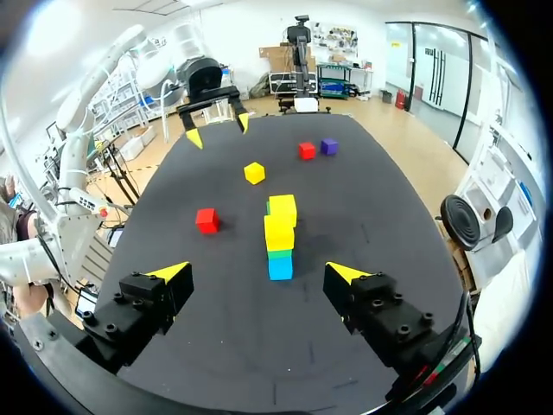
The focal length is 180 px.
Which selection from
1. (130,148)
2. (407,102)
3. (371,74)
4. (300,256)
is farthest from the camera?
(371,74)

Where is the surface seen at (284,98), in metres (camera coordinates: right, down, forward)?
(0.399, -2.092, 3.272)

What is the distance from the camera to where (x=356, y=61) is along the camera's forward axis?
3124 mm

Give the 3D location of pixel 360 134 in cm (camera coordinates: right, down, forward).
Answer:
(31.0, -21.7, 50.6)

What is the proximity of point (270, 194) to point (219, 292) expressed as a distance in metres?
0.204

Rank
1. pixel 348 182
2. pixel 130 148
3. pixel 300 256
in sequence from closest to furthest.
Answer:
pixel 300 256 < pixel 348 182 < pixel 130 148

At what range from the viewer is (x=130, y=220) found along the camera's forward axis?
13.52 inches

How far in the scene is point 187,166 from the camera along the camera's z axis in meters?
0.465

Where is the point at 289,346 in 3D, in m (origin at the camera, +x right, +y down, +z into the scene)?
(0.029, 0.176, 0.169)

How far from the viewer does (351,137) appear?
0.491 m

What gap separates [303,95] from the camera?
2232 millimetres

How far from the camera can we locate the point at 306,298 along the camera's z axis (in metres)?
0.213

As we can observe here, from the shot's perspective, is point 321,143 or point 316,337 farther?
point 321,143

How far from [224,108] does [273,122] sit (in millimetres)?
2562

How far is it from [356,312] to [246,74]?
4.421 meters

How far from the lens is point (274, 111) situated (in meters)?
2.822

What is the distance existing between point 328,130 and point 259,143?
227 millimetres

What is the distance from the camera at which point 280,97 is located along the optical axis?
330.0cm

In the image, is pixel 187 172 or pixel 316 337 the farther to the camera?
pixel 187 172

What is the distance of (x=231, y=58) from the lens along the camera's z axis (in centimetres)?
307.0

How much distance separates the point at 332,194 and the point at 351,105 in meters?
3.613

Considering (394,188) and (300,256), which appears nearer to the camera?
(300,256)

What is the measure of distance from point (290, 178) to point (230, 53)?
4.207 metres
